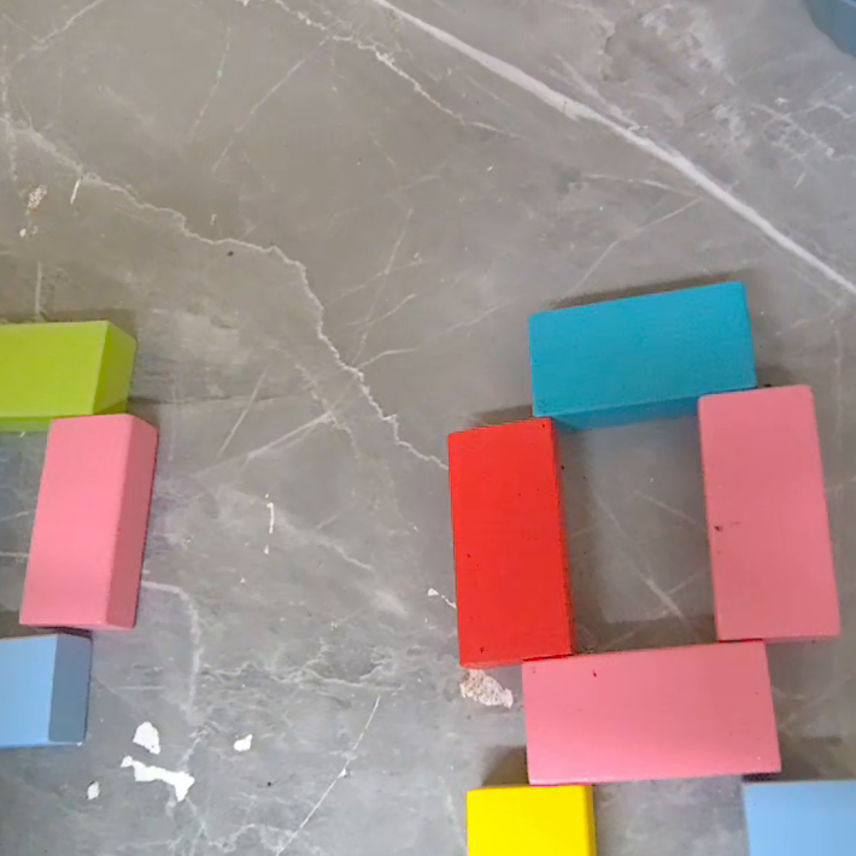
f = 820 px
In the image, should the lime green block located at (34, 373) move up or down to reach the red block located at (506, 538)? down
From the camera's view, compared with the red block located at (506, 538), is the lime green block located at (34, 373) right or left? left
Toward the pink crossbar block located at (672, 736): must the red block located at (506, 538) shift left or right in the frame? right
